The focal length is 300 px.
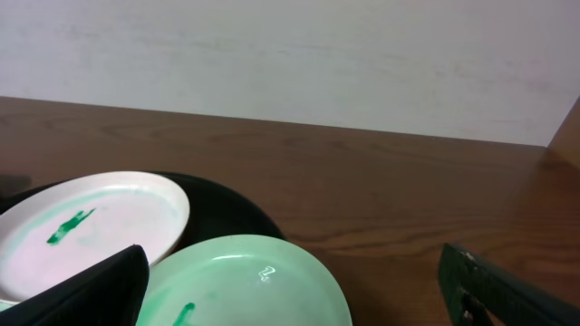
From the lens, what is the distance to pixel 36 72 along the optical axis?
0.581m

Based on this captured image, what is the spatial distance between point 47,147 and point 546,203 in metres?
0.746

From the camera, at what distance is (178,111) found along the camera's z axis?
0.595m

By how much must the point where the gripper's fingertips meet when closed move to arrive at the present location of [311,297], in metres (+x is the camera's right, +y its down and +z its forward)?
(0.020, 0.076, 0.145)

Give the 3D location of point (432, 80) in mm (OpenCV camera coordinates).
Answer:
(270, -152, 543)

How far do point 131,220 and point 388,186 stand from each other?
33.5 cm

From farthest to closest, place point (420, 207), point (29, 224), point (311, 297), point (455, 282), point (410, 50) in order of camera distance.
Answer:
1. point (410, 50)
2. point (420, 207)
3. point (29, 224)
4. point (311, 297)
5. point (455, 282)

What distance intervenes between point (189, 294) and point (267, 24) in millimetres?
447

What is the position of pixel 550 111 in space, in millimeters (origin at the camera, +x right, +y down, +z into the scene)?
(504, -96, 558)

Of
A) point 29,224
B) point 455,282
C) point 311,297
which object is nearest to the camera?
point 455,282

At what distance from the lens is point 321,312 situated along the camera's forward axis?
22.7 centimetres

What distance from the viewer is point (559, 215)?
39.9cm

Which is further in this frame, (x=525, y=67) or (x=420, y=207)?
(x=525, y=67)

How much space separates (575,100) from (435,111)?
0.251 meters

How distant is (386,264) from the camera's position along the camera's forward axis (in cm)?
30.4

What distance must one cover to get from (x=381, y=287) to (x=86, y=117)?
1.849 ft

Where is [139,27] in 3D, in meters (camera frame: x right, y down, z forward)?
(-0.269, -0.244, 0.529)

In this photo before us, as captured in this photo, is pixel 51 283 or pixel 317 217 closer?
pixel 51 283

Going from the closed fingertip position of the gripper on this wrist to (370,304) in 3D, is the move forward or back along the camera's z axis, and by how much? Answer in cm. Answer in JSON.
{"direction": "forward", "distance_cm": 16.9}

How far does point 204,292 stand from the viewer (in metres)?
0.249

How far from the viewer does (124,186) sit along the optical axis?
355 millimetres

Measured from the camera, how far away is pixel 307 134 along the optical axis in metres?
0.550

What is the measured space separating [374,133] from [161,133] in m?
0.395

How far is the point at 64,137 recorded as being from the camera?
47.0cm

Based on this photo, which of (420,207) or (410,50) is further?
(410,50)

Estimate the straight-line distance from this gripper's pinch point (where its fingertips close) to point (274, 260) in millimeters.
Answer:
184

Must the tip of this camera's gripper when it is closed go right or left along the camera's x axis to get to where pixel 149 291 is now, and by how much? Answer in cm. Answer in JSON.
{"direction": "left", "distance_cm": 11.3}
